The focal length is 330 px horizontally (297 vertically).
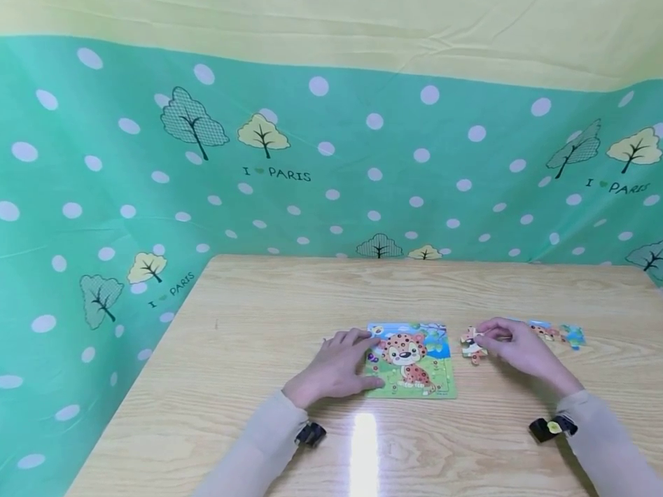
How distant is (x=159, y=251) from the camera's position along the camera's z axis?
706mm

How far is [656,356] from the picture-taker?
0.501 metres

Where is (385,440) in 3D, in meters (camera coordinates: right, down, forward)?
(0.079, 0.309, 0.467)

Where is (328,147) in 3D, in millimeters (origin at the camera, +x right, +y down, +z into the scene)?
(-3, -180, 530)

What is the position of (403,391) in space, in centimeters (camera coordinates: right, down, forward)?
(11.7, 25.6, 51.6)

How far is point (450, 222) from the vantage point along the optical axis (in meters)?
0.620

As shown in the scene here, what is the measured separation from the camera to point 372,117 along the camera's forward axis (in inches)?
19.24

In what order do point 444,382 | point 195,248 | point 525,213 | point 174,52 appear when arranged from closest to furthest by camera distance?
point 174,52 < point 444,382 < point 525,213 < point 195,248

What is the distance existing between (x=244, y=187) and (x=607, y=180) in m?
0.652

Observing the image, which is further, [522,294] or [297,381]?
[522,294]

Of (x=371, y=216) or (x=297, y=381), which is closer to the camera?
(x=297, y=381)

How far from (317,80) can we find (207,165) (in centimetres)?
26.6

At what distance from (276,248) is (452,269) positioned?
0.405 metres

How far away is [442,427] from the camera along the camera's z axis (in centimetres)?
47.1

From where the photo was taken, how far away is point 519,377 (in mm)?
503

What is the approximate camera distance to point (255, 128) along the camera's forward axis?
1.709 feet

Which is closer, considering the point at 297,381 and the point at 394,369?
the point at 297,381

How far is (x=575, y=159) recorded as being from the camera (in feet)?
1.674

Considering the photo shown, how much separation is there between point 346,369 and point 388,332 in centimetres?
14.6

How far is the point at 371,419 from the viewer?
49.0cm

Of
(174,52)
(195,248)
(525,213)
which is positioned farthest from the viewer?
(195,248)

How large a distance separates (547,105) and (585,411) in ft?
1.496

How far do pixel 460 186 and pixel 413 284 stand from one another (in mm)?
257
